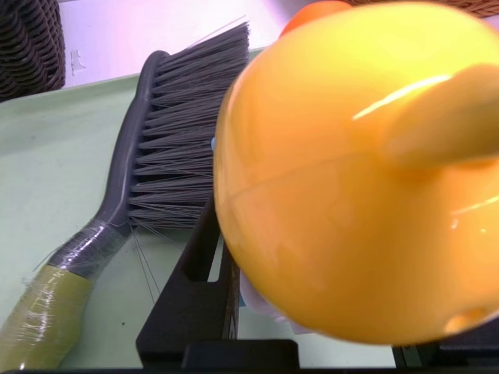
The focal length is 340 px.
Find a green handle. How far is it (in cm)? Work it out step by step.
Location: (38, 335)
Edge pixels: (10, 314), (70, 348)
Size in pixels = √((70 - 10)² + (348 - 314)²) = 69 px
Actual size ≈ 2.9 cm
Distance from the camera = focal length × actual size / size in pixels = 340 × 2.9 / 69 = 14.3 cm
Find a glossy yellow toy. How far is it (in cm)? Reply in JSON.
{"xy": [393, 188], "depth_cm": 6.6}
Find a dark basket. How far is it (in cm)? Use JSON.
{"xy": [3, 44], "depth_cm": 20.0}
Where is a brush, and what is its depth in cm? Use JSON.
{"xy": [158, 192], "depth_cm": 17.3}
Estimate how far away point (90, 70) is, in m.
0.283
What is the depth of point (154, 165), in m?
0.175
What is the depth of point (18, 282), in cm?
18.0
